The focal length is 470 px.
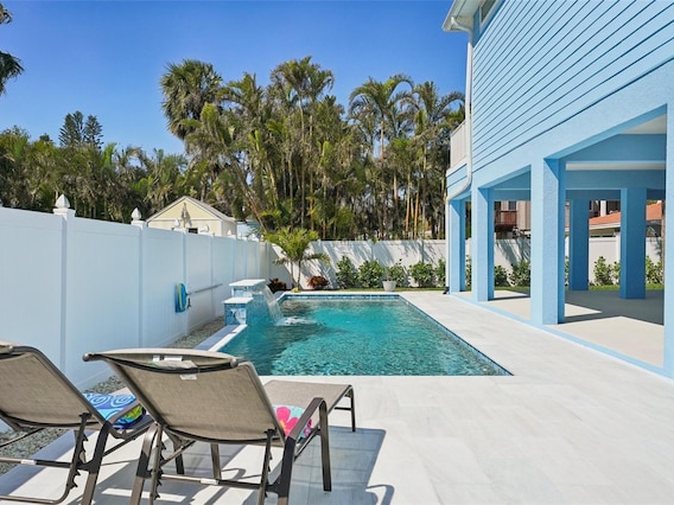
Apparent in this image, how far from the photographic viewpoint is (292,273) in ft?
59.8

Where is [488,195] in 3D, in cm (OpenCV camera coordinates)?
(393, -149, 1208)

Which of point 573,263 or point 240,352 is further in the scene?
point 573,263

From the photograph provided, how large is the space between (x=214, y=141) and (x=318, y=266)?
22.7 ft

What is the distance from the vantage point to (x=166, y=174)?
32654 mm

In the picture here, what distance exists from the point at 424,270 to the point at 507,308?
7.69 meters

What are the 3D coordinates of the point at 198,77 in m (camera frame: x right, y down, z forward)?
(-7.52, -9.52, 25.50)

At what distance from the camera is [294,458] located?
240 centimetres

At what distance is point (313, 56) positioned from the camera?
66.5 feet

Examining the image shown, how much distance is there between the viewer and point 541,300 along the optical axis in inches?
325

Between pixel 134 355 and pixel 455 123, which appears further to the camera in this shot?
pixel 455 123

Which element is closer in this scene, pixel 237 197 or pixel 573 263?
pixel 573 263

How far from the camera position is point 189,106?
25.6m

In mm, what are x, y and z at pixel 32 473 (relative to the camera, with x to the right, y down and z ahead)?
(-1976, 1437, 3057)

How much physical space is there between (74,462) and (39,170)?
3062 cm

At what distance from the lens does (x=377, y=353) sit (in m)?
7.62

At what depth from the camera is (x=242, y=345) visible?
26.8ft

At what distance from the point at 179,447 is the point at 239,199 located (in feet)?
77.6

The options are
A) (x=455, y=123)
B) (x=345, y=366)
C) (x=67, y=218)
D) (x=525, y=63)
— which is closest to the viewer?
(x=67, y=218)

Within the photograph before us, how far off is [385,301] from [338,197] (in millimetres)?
10277

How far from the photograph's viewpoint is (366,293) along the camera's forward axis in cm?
1607

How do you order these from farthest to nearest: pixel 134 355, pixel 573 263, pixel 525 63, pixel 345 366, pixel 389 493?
pixel 573 263 → pixel 525 63 → pixel 345 366 → pixel 389 493 → pixel 134 355

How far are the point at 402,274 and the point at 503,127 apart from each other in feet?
30.1
